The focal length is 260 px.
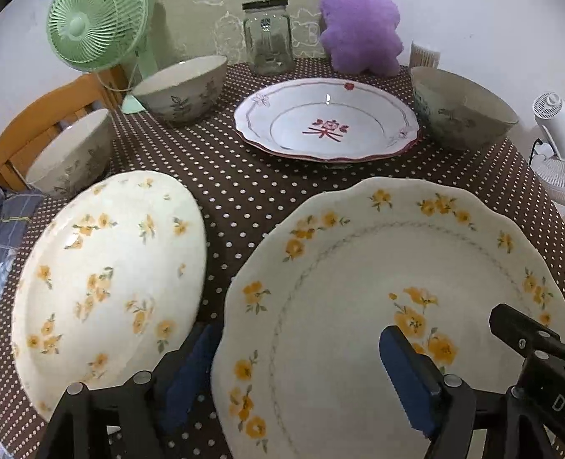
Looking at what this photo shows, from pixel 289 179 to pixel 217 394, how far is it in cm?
16.7

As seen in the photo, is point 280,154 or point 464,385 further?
point 280,154

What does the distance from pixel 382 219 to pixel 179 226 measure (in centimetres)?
12.5

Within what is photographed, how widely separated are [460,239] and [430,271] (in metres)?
0.033

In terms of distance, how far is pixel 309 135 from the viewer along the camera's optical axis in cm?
24.0

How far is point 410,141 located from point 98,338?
0.277 meters

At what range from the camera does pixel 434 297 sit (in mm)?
130

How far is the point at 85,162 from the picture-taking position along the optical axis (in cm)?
19.6

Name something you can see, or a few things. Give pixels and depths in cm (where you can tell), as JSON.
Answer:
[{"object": "toothpick holder", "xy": [423, 54], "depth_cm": 32.1}, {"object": "green fan", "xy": [96, 24]}, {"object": "glass jar", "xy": [268, 37]}, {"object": "purple plush", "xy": [359, 24]}, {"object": "brown polka-dot cloth", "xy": [230, 174], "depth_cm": 22.2}, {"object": "orange chair", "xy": [34, 125]}]

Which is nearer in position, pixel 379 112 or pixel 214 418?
pixel 214 418

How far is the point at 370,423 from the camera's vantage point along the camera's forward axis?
9.5 cm

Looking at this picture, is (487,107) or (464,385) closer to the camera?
(464,385)

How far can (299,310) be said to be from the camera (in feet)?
0.421

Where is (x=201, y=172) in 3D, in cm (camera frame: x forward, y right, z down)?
(22.9, -7.6, -5.5)

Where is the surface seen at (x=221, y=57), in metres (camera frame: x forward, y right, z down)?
(0.274, -0.080, -0.225)

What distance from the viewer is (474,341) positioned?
10.6 centimetres

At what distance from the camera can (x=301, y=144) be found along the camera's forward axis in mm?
231

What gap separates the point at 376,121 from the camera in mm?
245
